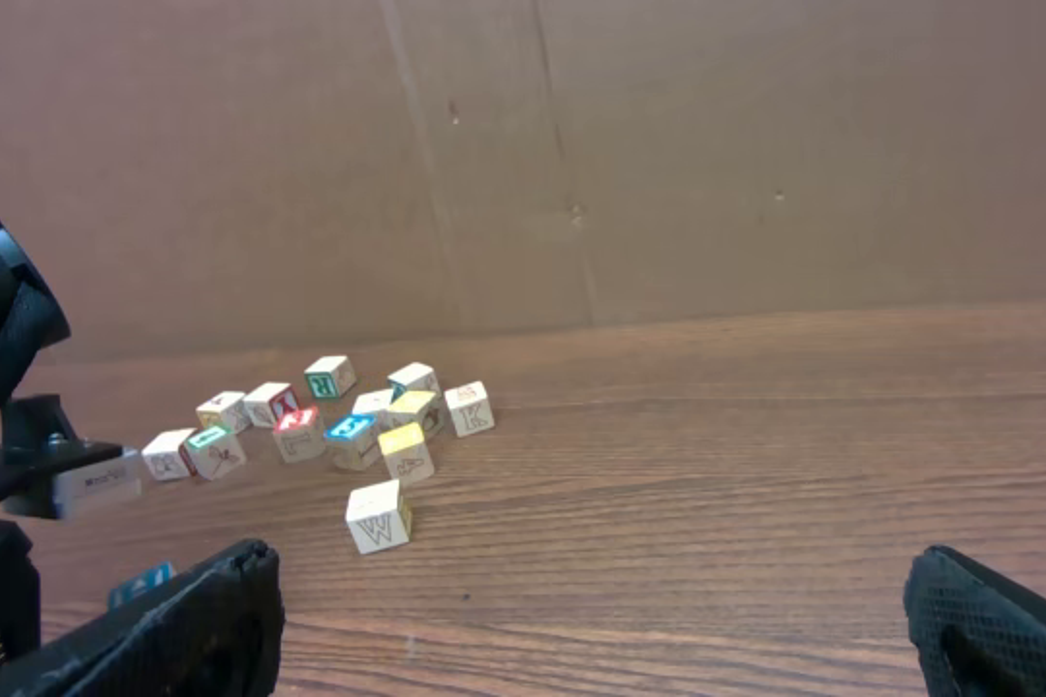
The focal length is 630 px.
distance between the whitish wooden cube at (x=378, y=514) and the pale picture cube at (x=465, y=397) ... 0.133 m
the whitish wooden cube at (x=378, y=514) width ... 0.036 m
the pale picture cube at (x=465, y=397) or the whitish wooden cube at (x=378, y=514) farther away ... The pale picture cube
